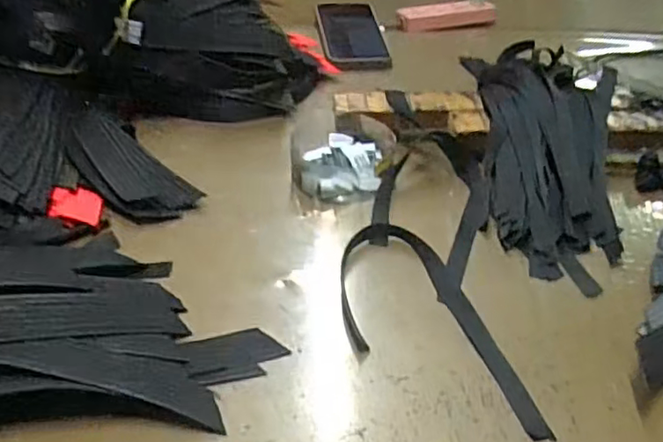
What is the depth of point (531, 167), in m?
0.58
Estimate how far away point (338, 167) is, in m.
0.57
